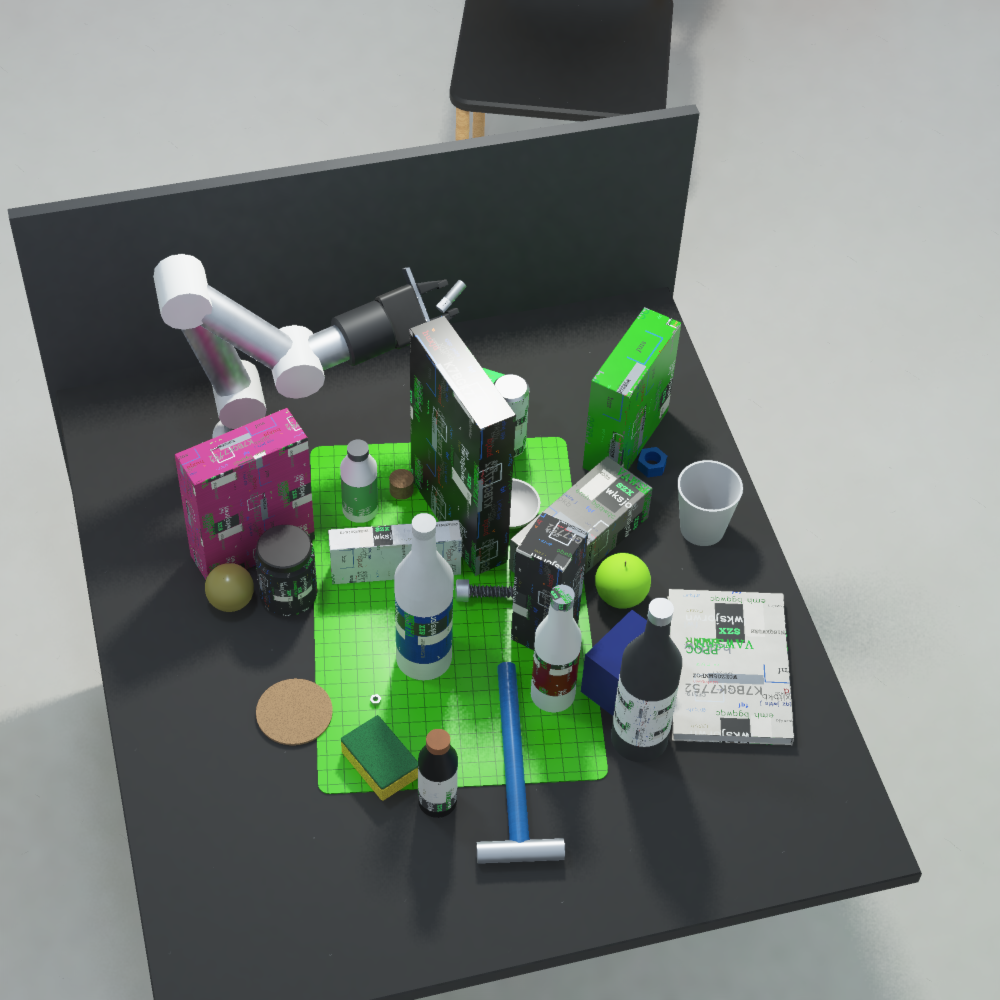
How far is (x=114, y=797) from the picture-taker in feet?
11.28

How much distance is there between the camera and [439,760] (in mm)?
2401

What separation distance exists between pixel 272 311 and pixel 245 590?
19.02 inches

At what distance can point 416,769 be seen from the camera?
2510mm

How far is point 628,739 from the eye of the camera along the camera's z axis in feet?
8.28

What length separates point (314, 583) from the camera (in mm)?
2665

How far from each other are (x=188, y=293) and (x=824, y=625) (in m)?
1.64

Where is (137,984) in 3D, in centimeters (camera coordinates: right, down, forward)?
(-60.1, 80.3, 322.3)

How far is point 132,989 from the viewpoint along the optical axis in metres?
3.22

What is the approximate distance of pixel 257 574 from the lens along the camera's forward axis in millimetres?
2645

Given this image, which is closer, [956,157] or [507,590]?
[507,590]

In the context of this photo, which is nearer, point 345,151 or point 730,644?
point 730,644

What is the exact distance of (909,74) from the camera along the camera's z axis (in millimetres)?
4720

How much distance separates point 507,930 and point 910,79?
115.98 inches

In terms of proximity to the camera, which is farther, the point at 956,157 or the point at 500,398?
the point at 956,157

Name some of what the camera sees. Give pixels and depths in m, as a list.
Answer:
- book [731, 668]: 2.633 m

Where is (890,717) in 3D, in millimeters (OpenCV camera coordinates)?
(721, 402, 3589)

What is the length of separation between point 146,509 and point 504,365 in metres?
0.59
